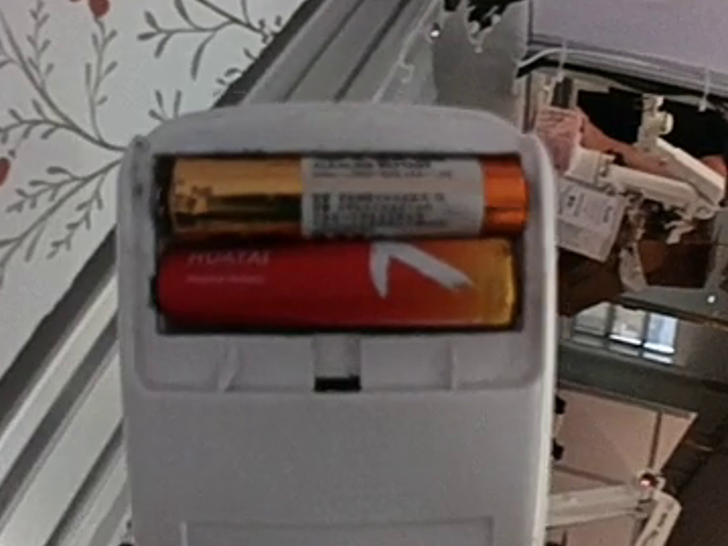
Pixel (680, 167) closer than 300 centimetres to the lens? Yes
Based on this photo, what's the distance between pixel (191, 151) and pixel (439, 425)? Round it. About 4 centimetres
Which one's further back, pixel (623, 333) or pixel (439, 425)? Pixel (623, 333)
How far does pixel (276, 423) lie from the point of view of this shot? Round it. About 8 centimetres
